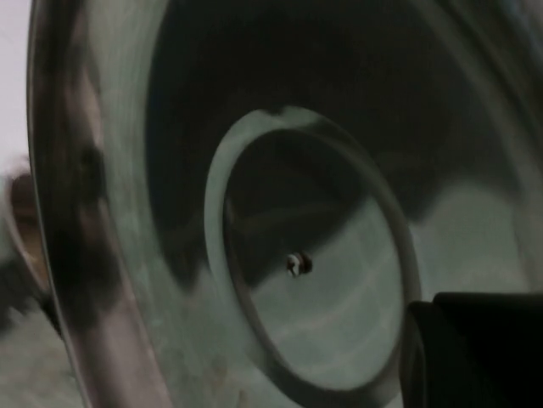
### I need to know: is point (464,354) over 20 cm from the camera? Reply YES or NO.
NO

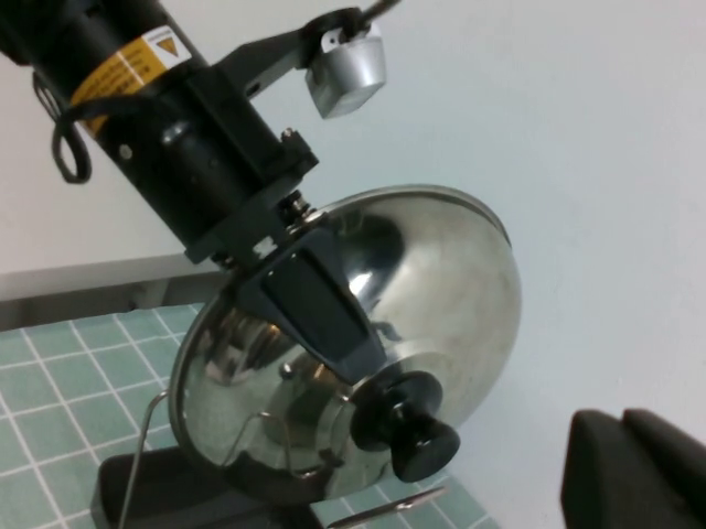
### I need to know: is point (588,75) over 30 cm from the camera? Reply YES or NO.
YES

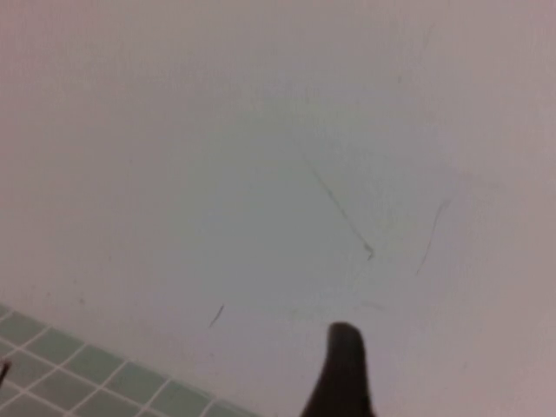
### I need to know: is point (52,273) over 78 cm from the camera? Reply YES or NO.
NO

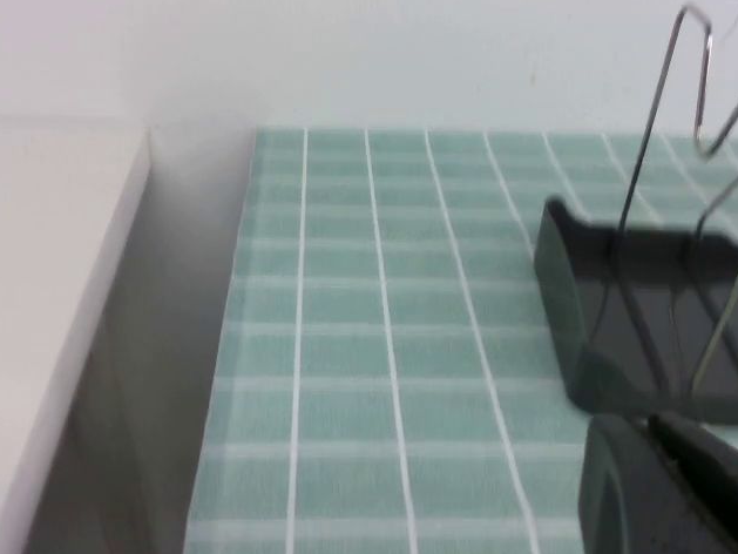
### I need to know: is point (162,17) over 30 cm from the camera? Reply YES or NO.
YES

